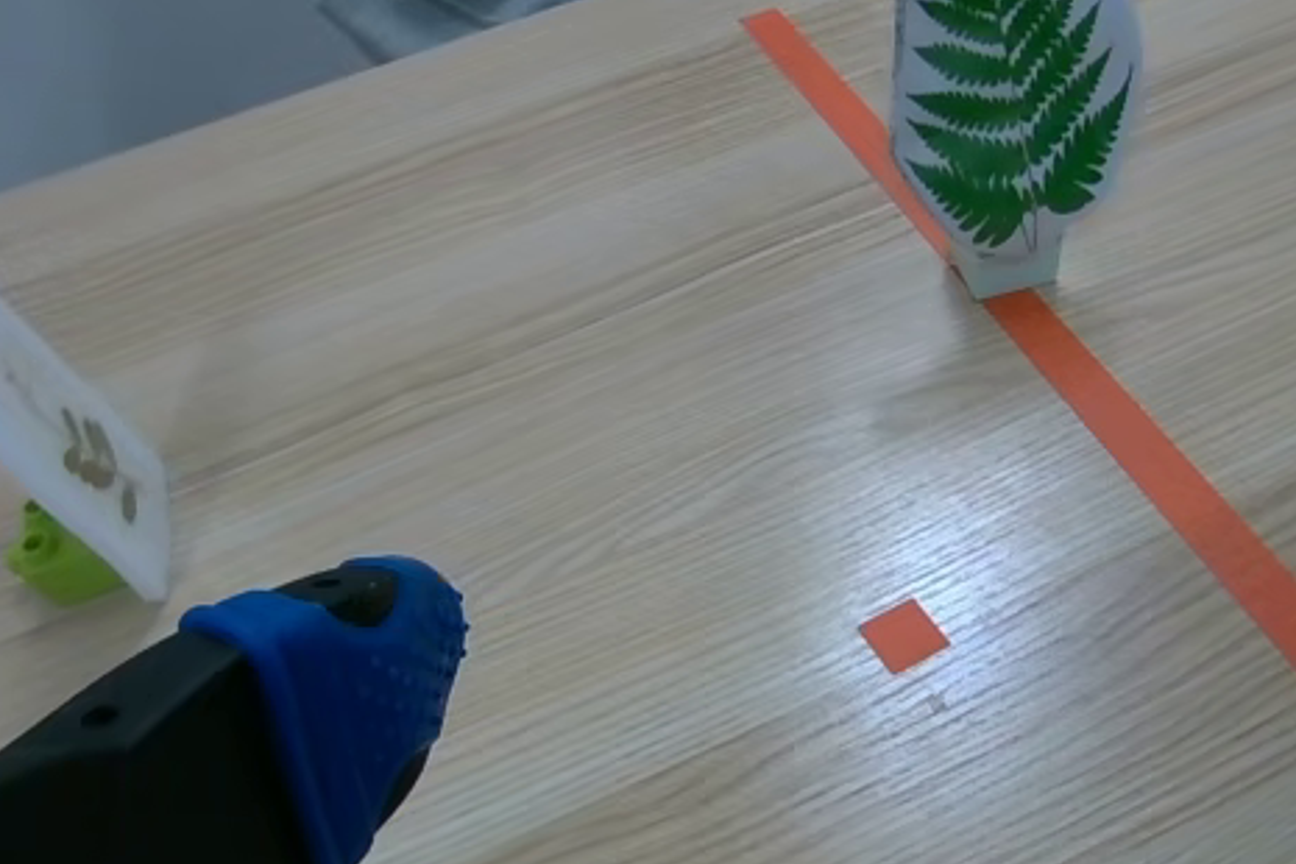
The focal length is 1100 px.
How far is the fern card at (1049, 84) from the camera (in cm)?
33.6
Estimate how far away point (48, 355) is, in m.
0.322
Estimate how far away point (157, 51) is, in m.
0.670
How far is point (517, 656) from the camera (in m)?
0.326
